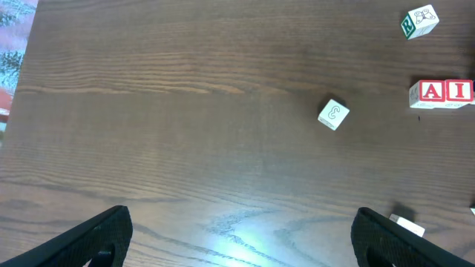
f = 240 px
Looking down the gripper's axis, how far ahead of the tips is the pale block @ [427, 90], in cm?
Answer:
23.7 cm
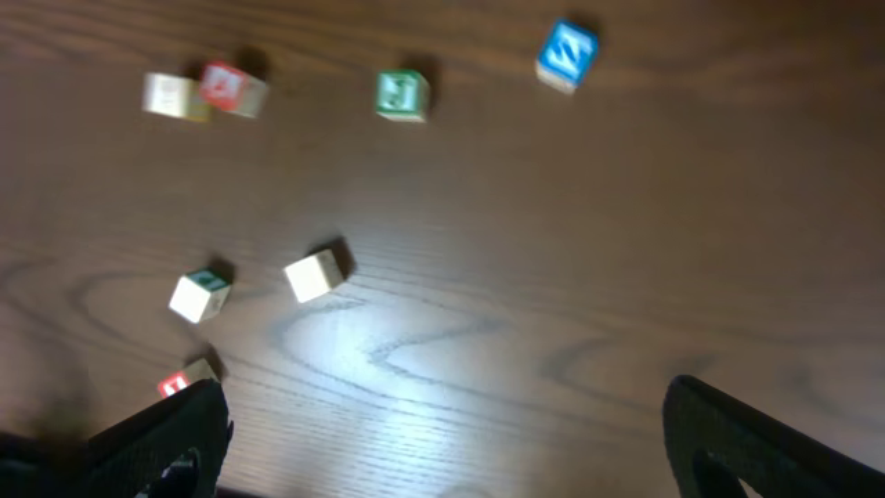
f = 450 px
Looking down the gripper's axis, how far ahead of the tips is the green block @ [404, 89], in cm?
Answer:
25.8 cm
